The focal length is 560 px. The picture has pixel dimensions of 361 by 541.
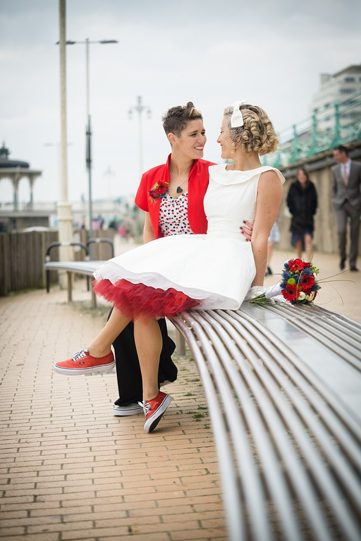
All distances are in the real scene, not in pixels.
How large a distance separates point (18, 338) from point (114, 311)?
375 cm

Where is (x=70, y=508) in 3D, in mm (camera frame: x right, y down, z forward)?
(-496, 1076, 2551)

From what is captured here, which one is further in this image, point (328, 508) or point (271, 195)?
point (271, 195)

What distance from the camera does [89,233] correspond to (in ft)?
49.6

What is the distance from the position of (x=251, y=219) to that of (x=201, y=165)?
0.76m

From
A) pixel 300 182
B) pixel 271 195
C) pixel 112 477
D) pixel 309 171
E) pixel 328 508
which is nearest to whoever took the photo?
pixel 328 508

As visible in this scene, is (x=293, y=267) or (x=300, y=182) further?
(x=300, y=182)

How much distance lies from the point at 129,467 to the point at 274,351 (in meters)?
1.17

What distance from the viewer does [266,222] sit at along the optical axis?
3535mm

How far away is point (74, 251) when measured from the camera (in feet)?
41.8

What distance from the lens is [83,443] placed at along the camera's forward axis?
11.1 feet

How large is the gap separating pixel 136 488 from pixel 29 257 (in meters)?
9.85

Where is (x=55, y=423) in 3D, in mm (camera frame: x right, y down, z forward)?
(-838, 1026, 3793)

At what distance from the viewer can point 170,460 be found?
309 cm

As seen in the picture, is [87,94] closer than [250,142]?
No

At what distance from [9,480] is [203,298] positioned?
4.51ft

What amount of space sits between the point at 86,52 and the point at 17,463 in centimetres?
2178

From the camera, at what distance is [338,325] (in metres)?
2.82

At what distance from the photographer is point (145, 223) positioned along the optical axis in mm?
4309

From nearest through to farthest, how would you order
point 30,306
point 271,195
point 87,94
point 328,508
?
point 328,508
point 271,195
point 30,306
point 87,94

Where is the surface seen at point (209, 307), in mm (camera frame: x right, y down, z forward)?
(164, 214, 3234)

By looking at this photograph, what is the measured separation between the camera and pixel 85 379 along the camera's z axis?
4.96 metres

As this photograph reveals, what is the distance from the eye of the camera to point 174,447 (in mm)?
3277
